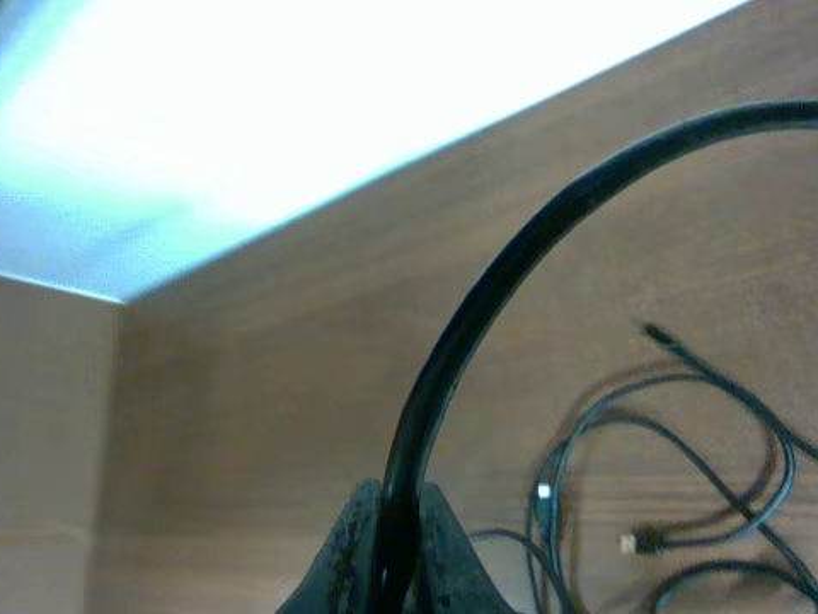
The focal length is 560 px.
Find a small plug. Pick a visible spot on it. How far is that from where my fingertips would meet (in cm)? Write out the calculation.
Where the fingertips would meet: pixel (404, 509), depth ≈ 9.5 cm
Small plug: pixel (643, 543), depth ≈ 42.8 cm
Ahead = object depth - fingertip depth = 42.8 - 9.5 = 33.3 cm
Right of the fingertips ≈ 18.5 cm
Down from the fingertips ≈ 15.0 cm
Total distance = √(ahead² + right² + down²) = √(33.3² + 18.5² + 15.0²) = 40.9 cm
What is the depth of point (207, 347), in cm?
85.9
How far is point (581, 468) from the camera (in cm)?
47.0
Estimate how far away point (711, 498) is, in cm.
40.7
